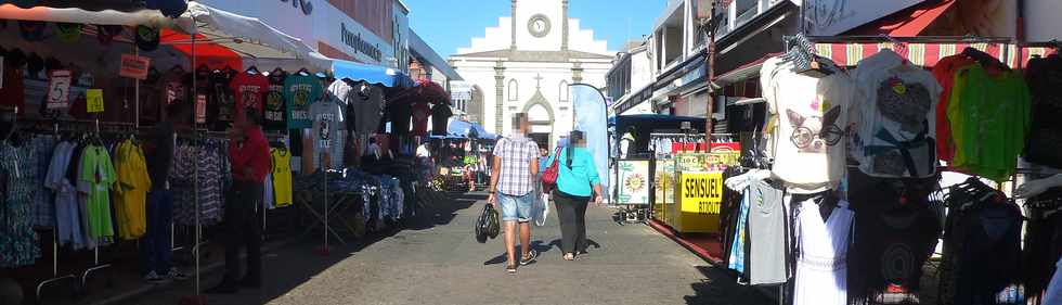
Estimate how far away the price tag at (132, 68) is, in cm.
749.6
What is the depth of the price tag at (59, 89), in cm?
692.6
